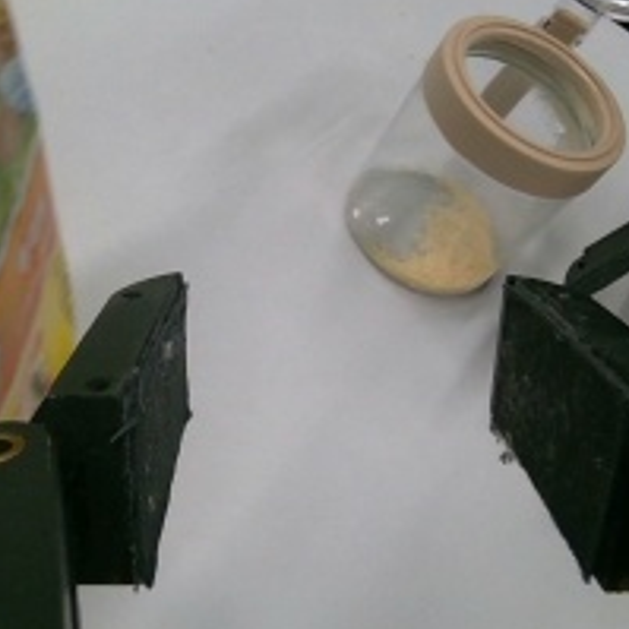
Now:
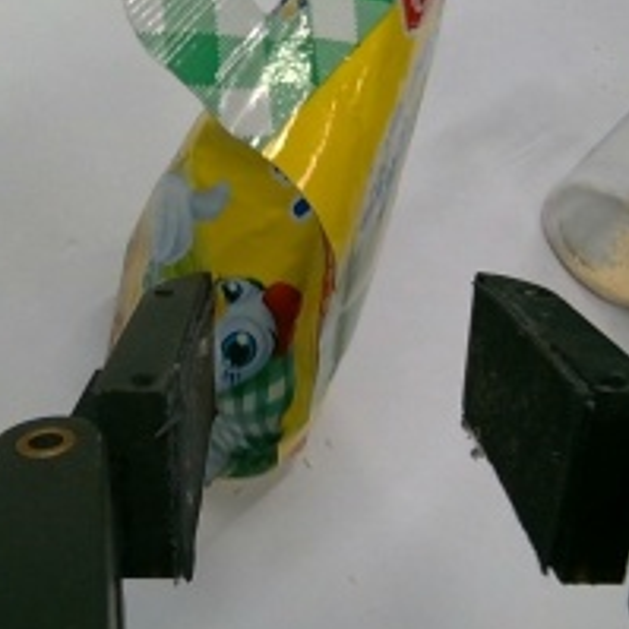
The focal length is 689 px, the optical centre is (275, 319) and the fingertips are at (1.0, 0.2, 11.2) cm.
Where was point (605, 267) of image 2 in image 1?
[413, 256]
